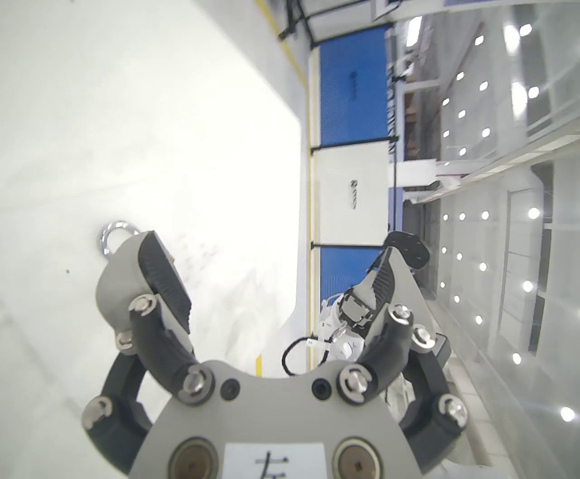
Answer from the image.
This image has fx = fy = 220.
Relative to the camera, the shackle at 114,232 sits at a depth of 0.19 m.
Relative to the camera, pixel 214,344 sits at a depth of 0.34 m.
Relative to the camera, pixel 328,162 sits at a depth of 3.38 m.
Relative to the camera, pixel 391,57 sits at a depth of 2.85 m.
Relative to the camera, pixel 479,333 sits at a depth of 5.49 m.
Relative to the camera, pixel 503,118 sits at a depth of 4.19 m.
